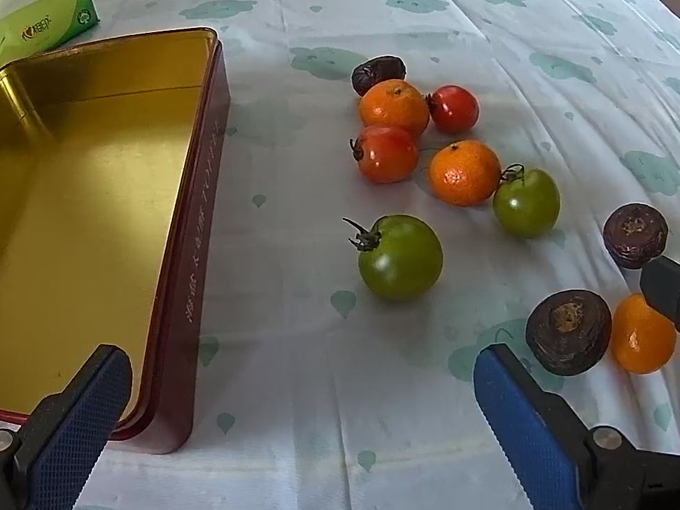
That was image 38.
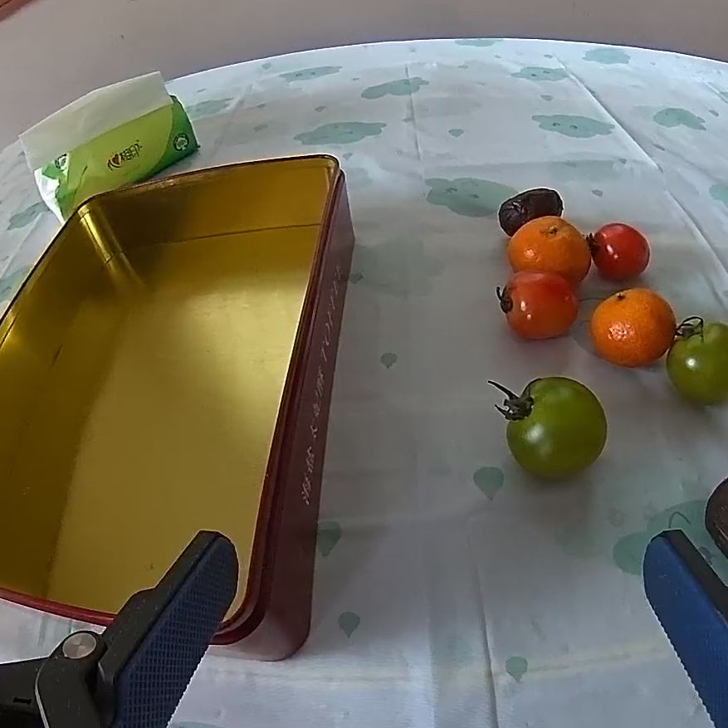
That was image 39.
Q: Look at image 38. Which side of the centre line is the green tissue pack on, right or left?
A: left
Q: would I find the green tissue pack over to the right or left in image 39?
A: left
